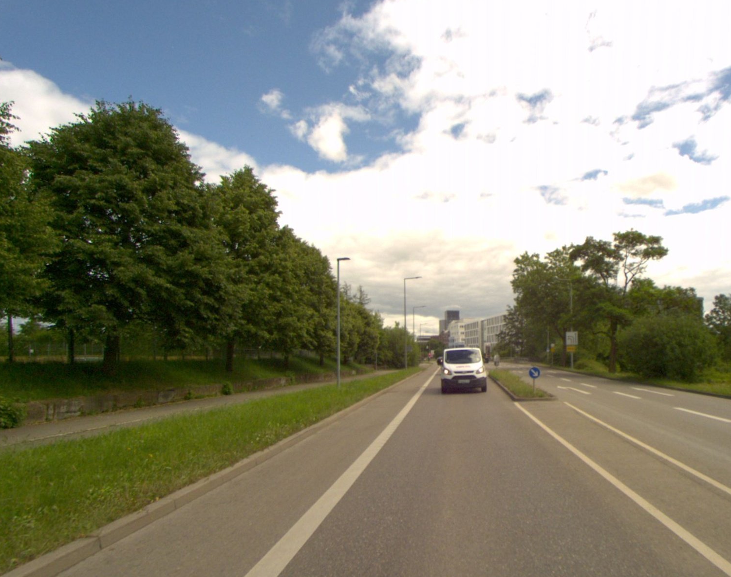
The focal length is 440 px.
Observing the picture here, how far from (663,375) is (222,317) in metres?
22.2

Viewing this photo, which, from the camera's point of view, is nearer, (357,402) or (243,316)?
(357,402)

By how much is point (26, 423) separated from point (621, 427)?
16253 millimetres

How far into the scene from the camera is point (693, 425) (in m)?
8.28

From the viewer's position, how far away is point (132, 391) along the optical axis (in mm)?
19378

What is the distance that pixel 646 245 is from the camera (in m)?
33.3

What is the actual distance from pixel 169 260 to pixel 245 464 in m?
13.0

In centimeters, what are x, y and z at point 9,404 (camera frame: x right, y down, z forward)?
(-972, 343, 1445)

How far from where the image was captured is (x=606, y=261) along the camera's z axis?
3357 centimetres

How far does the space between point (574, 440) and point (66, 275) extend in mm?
17461

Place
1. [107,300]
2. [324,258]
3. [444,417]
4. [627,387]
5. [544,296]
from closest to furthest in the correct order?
[444,417] < [107,300] < [627,387] < [324,258] < [544,296]

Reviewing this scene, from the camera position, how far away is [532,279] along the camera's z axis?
159 ft

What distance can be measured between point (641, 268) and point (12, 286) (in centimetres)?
3601

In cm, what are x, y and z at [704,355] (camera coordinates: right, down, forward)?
(1715, 318, 1927)

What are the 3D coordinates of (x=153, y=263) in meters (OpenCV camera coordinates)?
(-7.22, -0.69, 18.06)

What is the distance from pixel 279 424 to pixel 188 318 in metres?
14.9

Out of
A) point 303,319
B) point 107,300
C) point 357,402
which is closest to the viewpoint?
point 357,402

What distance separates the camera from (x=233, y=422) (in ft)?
31.0

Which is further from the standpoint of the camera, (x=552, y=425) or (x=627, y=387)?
(x=627, y=387)

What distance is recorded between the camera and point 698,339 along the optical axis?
1947cm

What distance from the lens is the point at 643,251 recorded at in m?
33.7

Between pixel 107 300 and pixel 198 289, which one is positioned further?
pixel 198 289

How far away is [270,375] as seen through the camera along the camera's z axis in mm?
31342
